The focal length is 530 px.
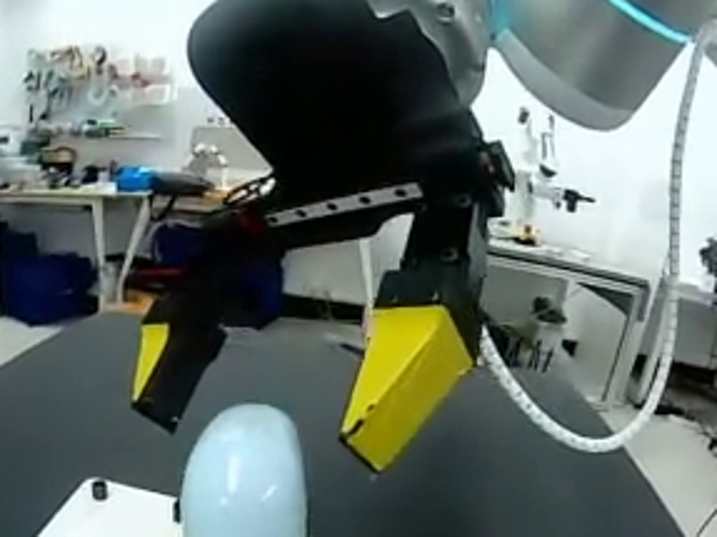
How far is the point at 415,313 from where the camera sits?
13.0 centimetres

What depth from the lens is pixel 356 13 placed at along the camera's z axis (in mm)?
173

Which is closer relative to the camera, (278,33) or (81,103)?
(278,33)

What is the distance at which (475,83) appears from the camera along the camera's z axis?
0.257 meters

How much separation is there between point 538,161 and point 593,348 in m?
1.271

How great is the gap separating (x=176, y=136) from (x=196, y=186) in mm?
708

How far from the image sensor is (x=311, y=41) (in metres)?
0.169

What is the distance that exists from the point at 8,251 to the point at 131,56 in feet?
4.885

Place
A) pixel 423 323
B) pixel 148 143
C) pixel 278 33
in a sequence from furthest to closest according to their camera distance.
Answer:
1. pixel 148 143
2. pixel 278 33
3. pixel 423 323

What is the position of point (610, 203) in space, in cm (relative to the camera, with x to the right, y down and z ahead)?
(150.7, -42.2, 287.4)

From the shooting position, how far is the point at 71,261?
2.686 meters

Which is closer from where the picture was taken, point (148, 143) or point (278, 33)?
point (278, 33)

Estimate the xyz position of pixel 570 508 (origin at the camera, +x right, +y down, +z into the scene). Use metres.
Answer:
(0.191, 0.194, 0.394)

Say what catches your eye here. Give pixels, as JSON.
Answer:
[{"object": "pale blue earbud case", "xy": [243, 518]}]

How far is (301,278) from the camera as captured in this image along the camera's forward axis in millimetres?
3098

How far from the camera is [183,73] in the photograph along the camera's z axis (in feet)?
9.877

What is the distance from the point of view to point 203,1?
2964 mm

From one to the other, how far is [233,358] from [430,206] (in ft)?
1.562
